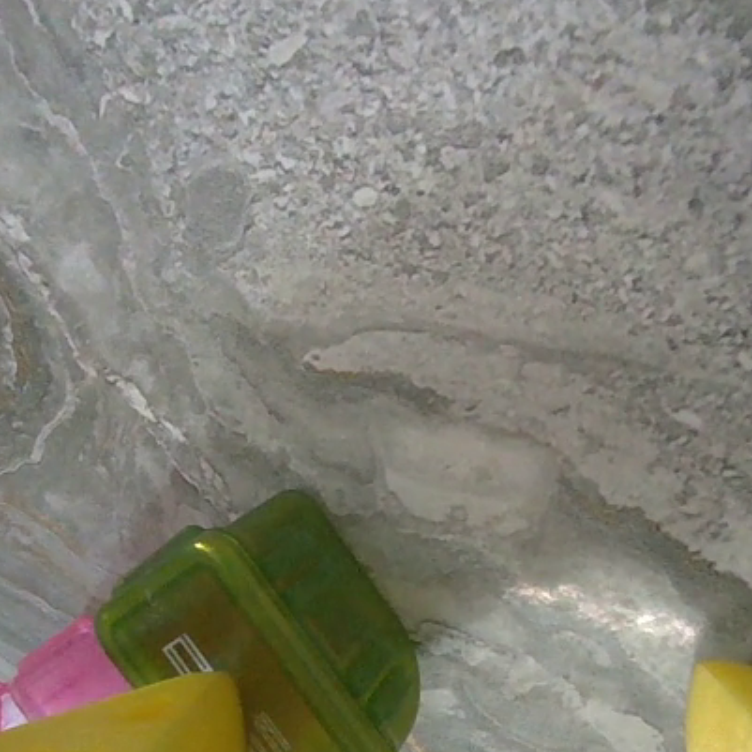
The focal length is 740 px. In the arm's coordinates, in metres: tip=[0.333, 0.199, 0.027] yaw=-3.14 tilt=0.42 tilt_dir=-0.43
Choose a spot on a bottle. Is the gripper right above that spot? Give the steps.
Bottle: pixel (263, 601)
Where the gripper would land: (500, 646)
Gap right in the picture ≈ -0.023 m
Gap up in the picture ≈ 0.014 m
Picture right, in the arm's axes = (cos(yaw), sin(yaw)) = (cos(-3.14), sin(-3.14)) = (-1.000, -0.002)
Picture up, in the arm's axes = (-sin(yaw), cos(yaw)) = (0.002, -1.000)
Move = gap right · picture right + gap up · picture up = -0.023 · (-1.000, -0.002) + 0.014 · (0.002, -1.000) = (0.023, -0.014) m
New position = tip + move = (0.333, 0.199) + (0.023, -0.014) = (0.356, 0.185) m
Length of the move = √(0.023² + (-0.014)²) = 0.027 m
Lined up (within 0.02 m)? 0.027 ≥ 0.02, so no
